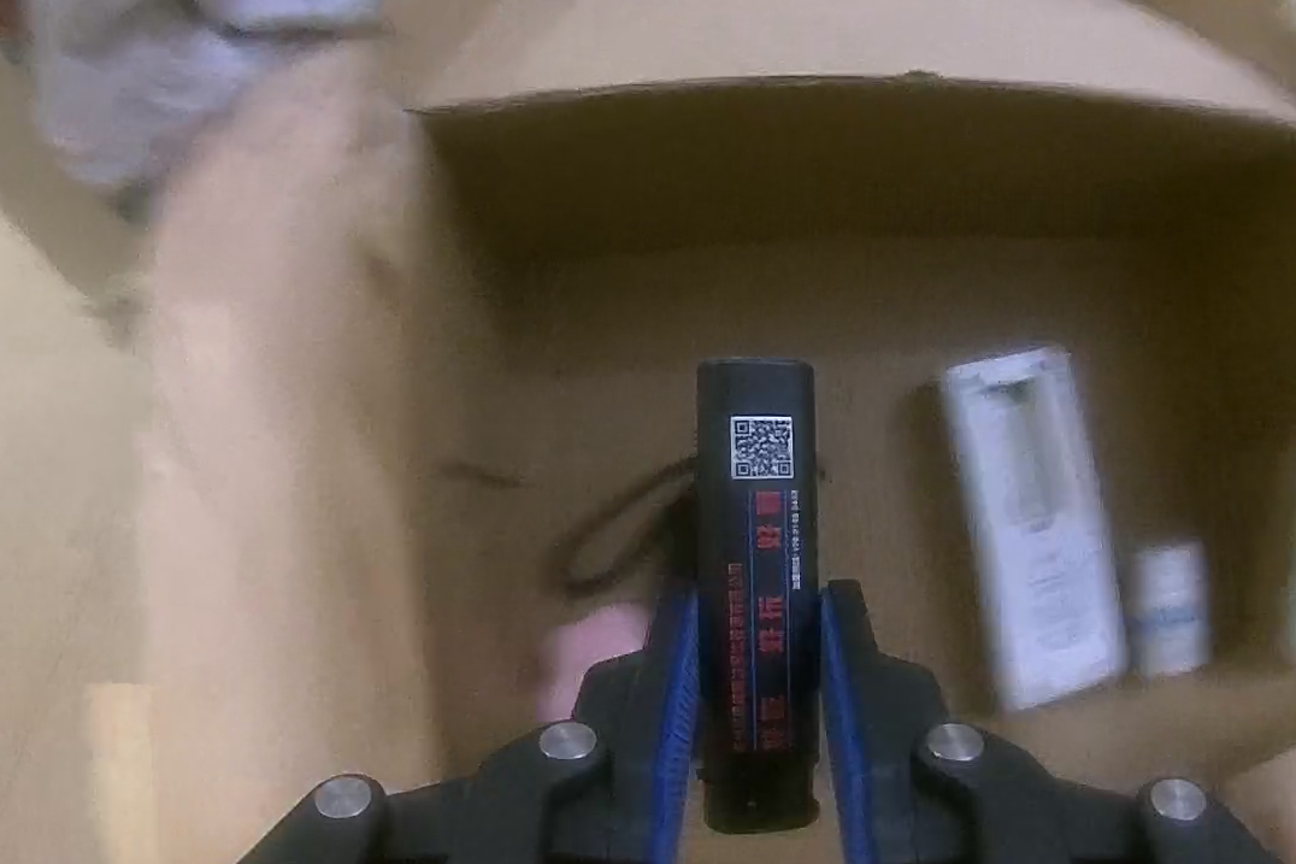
Operator: If the battery at (x=757, y=407) rolls and bumps the white power strip at (x=1038, y=522), does the white power strip at (x=1038, y=522) get pushed left or right as the camera sees it?
Robot: right
Operator: If paper is unrolled rightward across the image from beyond both, which of the battery at (x=757, y=407) or the white power strip at (x=1038, y=522) vanishes under it first?
Robot: the battery
Operator: For which would a laser rangefinder at the camera measure a shorter light flight time: the battery at (x=757, y=407) or the white power strip at (x=1038, y=522)?
Robot: the battery
